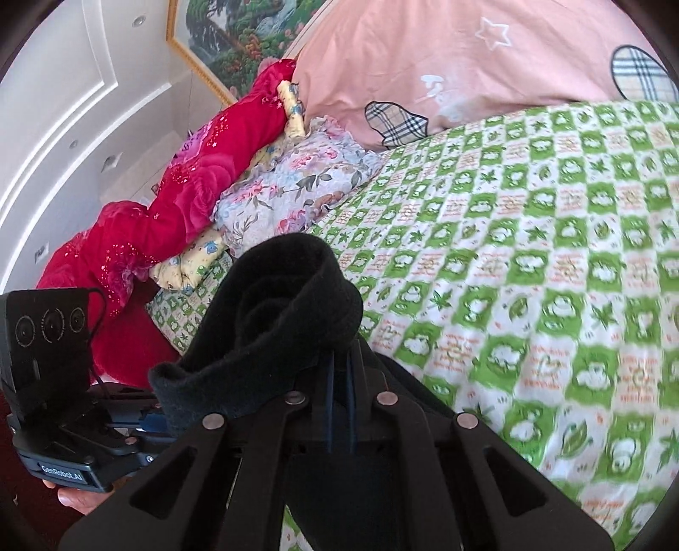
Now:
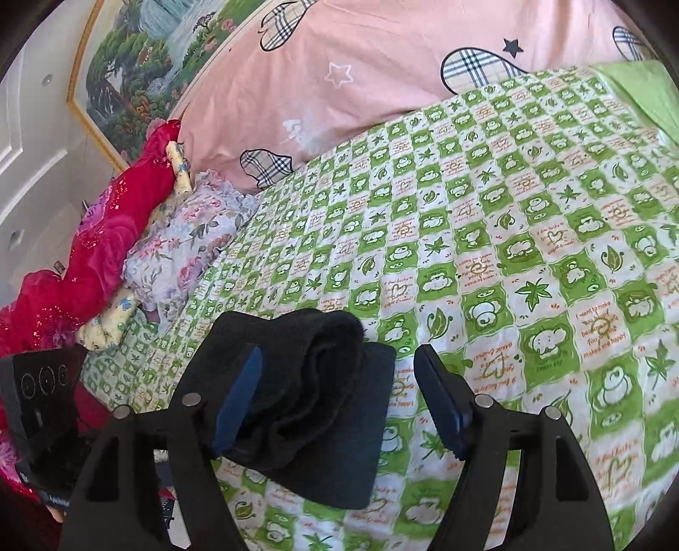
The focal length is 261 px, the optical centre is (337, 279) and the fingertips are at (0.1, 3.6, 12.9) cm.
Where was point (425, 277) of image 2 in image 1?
[583, 360]
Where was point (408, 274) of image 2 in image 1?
[564, 345]
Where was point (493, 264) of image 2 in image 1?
[655, 379]
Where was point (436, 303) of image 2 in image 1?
[584, 411]
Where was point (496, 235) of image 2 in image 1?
[667, 334]
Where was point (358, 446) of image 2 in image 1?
out of view
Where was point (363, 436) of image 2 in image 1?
out of view
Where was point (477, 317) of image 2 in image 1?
[615, 455]
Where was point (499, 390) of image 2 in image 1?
out of view
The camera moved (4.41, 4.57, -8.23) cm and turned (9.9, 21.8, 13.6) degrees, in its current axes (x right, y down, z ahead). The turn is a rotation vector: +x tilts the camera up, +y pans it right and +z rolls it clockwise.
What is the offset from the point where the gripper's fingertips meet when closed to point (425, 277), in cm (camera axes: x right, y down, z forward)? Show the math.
Match in image 1: (583, 360)
Lens distortion: significant, but it mostly cancels in the depth
Corrected for the turn = (583, 360) rotated by (-9.9, -21.8, -13.6) degrees = (460, 347)
Disparity in y = 347 − 277 = 70 px
Pixels from centre = 347 − 279 = 68 px
Depth = (focal length × move down − pixels from centre × move ahead) / disparity = (261 × 4.57 − 68 × (-8.23)) / 70 = (1192.77 − (-559.64)) / 70 = 1752.41 / 70 = 25.0 cm
Right of the camera ≈ 8.8 cm
Down from the camera ≈ -0.2 cm
Offset = (right, down, depth) − fingertips = (8.8, -0.2, 25.0) − (0.1, 3.6, 12.9) = (8.7, -3.8, 12.1) cm
Between the fingers? no
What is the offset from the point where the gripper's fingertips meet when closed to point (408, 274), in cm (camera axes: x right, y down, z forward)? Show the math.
Match in image 1: (564, 345)
Lens distortion: significant, but it mostly cancels in the depth
Corrected for the turn = (564, 345) rotated by (-9.9, -21.8, -13.6) degrees = (445, 339)
Disparity in y = 339 − 274 = 65 px
Pixels from centre = 339 − 279 = 60 px
Depth = (focal length × move down − pixels from centre × move ahead) / disparity = (261 × 4.57 − 60 × (-8.23)) / 65 = (1192.77 − (-493.8)) / 65 = 1686.57 / 65 = 25.9 cm
Right of the camera ≈ 7.2 cm
Down from the camera ≈ -0.5 cm
Offset = (right, down, depth) − fingertips = (7.2, -0.5, 25.9) − (0.1, 3.6, 12.9) = (7.1, -4.1, 13.0) cm
Between the fingers? no
